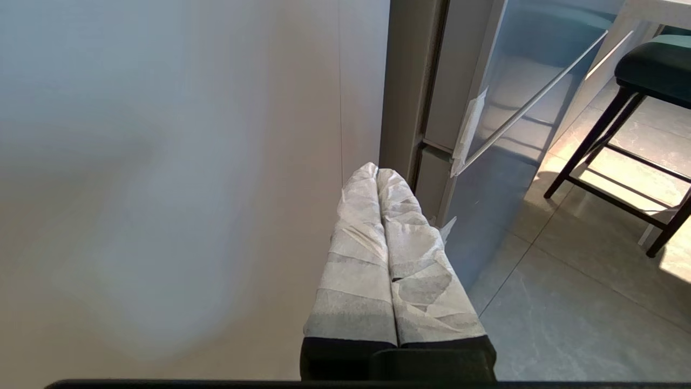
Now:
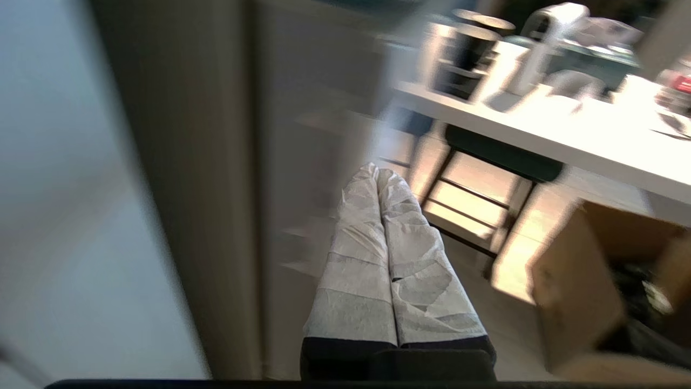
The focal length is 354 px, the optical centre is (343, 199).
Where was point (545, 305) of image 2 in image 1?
out of view
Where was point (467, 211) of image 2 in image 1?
[639, 190]
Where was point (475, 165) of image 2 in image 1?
[664, 145]
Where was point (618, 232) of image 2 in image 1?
out of view
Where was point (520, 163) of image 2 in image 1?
out of view
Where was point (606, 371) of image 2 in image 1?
out of view
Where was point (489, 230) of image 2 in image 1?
[665, 215]
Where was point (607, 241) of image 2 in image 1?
out of view
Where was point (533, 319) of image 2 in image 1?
out of view
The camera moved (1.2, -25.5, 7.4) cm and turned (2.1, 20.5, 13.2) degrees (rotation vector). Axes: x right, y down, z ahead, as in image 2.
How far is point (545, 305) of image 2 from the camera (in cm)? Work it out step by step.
In image 1: out of view, so can't triangulate
Depth by eye ≈ 131.7 cm
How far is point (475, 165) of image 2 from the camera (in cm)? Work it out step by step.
In image 1: (664, 145)
Lens distortion: too large to triangulate
Depth by eye ≈ 199.6 cm
